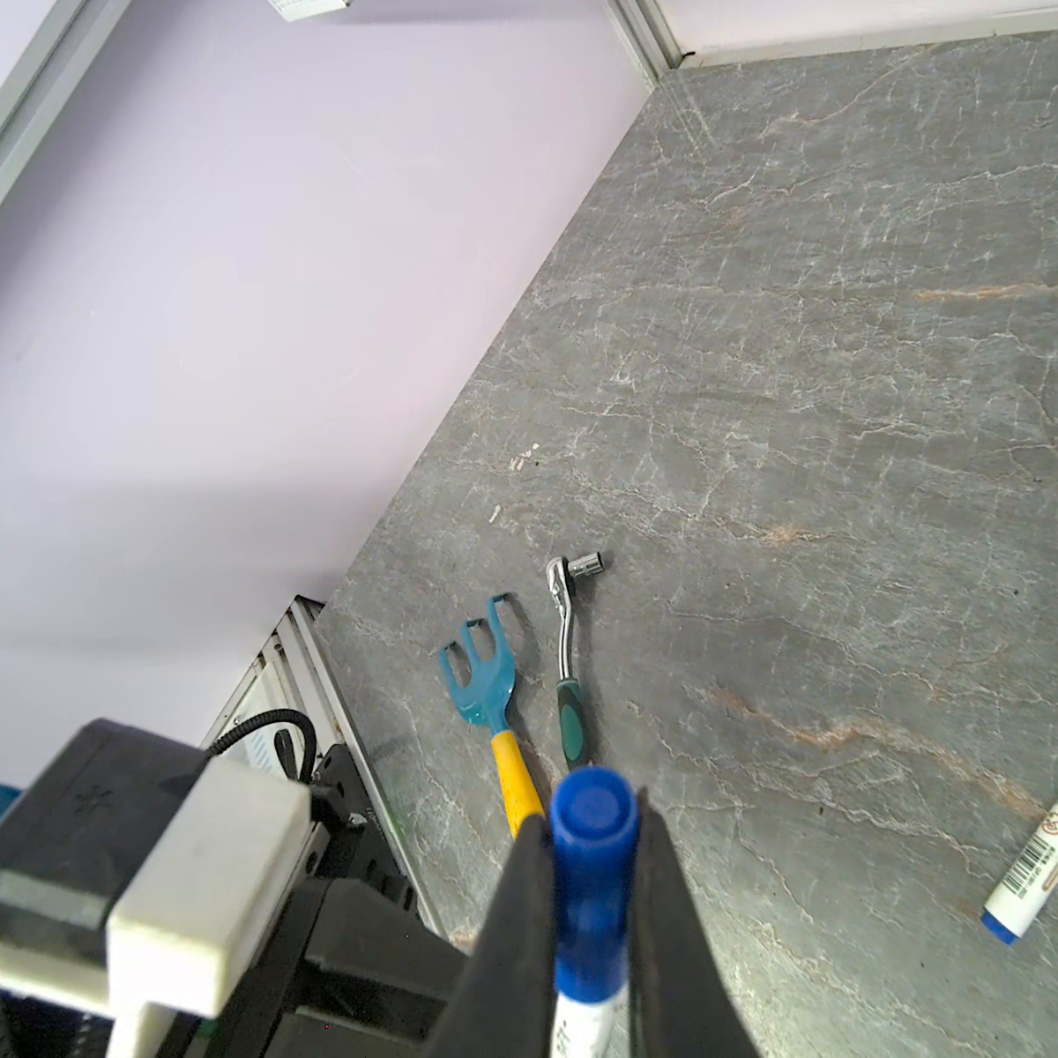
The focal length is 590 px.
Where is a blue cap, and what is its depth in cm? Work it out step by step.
Position in the image: (597, 821)
Opposite edges: (593, 766), (600, 1000)
Size in the image = √((600 − 593)² + (1000 − 766)²) = 234 px
Real size ≈ 3.6 cm
Distance = focal length × real size / size in the image = 590 × 3.6 / 234 = 9.1 cm
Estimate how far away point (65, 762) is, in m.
0.110
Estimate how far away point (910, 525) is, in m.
0.329
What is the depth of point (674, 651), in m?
0.386
